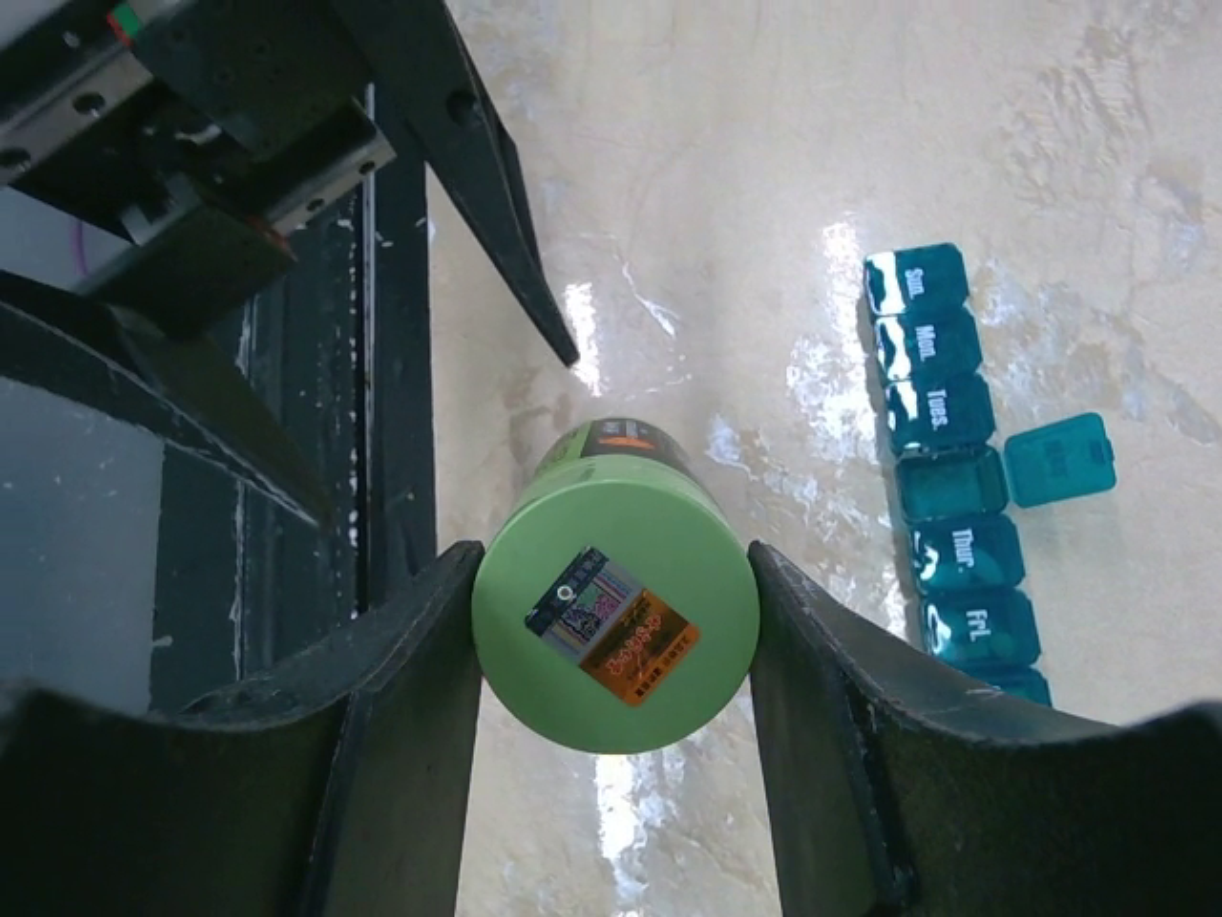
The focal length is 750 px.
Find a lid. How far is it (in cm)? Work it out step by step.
Pixel: (1062, 459)
Edge pixels: (1006, 472), (1112, 448)
Size in the image = sqrt((1112 - 1006)^2 + (472 - 448)^2) = 109 px
True size ≈ 3.9 cm
Distance from the camera = focal length * true size / size in the image = 750 * 3.9 / 109 = 26.8 cm
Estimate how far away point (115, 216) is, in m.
0.195
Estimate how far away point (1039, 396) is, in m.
0.313
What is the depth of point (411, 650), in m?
0.091
